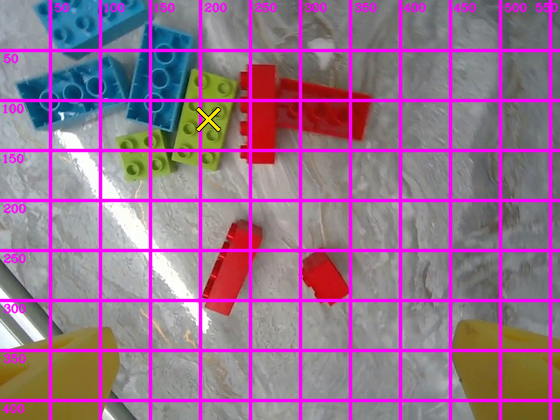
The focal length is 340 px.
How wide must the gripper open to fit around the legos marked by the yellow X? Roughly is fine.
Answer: 3 centimeters.
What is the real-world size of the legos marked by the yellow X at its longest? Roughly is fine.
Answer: 6 centimeters.
